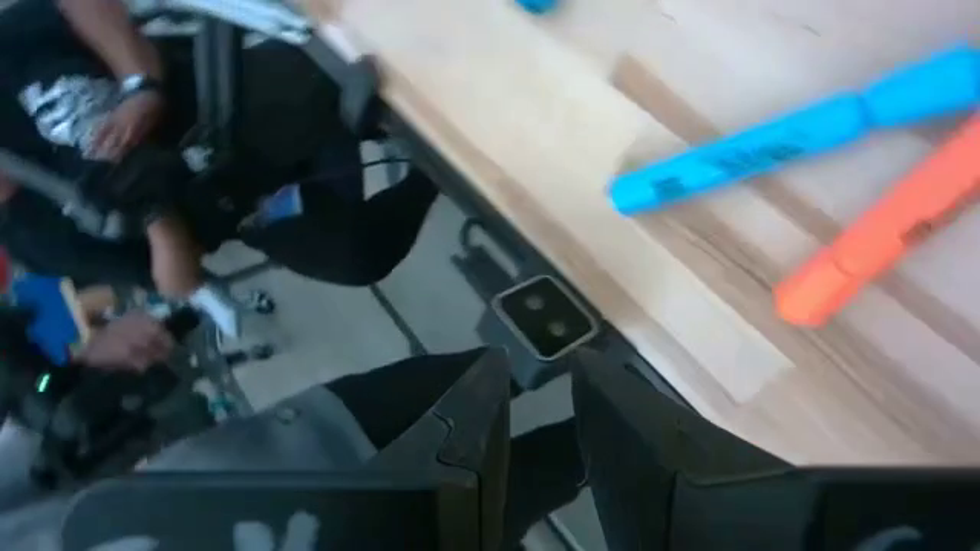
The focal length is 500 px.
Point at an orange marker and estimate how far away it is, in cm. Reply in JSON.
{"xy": [934, 193], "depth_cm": 14.3}
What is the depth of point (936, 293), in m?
0.162
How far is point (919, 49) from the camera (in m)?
0.147
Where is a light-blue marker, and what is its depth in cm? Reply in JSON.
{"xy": [930, 91], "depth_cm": 13.7}
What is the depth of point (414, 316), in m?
2.103
